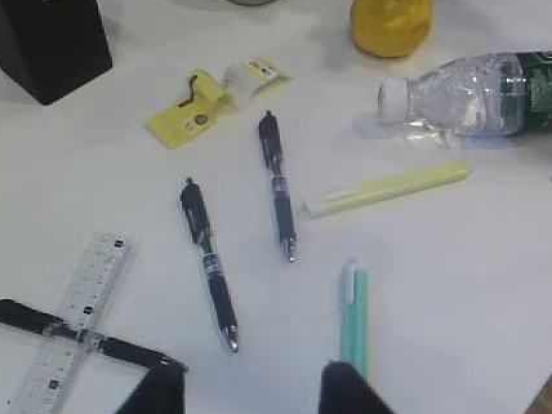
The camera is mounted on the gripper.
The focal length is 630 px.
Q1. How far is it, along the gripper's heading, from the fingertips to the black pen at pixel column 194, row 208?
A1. Measured along the approach axis, the fingertips are short of the black pen at pixel column 194, row 208 by 33.2 centimeters.

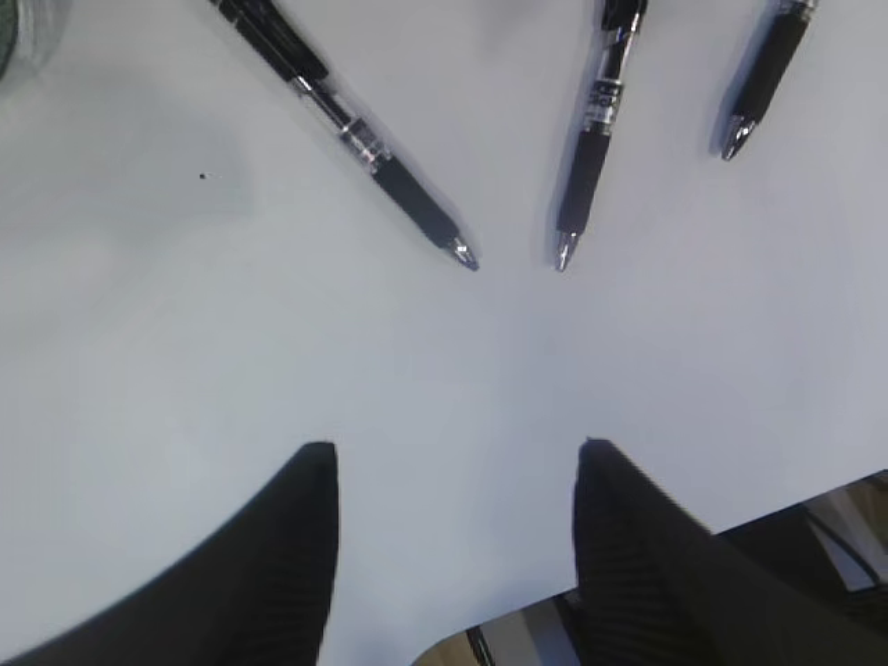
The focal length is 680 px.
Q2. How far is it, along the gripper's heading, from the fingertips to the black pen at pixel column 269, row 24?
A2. Measured along the approach axis, the fingertips are short of the black pen at pixel column 269, row 24 by 15.4 centimeters.

